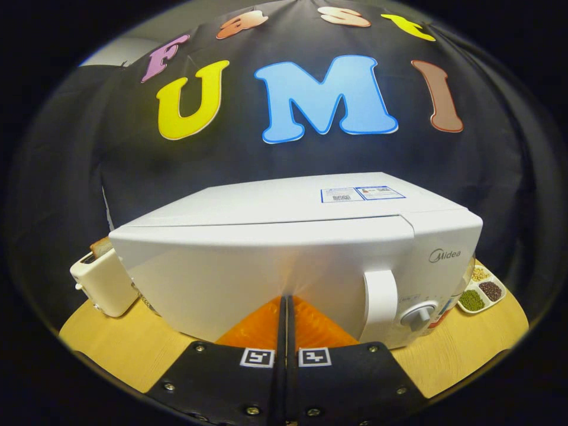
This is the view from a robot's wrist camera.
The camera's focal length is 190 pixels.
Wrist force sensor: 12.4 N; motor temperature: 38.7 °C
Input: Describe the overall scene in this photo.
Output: A white Midea appliance sits on a light wooden table, with a small cream toaster to its left and a divided dish of beans or grains to its right. Behind it hangs a black cloth decorated with colourful letters reading "Fast UMI". The black and orange gripper is visible at the bottom of the fisheye view.
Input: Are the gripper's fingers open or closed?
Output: Closed
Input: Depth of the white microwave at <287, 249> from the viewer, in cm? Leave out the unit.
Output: 11.9
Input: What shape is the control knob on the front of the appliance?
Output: Round
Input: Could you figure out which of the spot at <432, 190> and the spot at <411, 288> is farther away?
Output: spot at <432, 190>
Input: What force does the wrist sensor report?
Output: 12.4 N
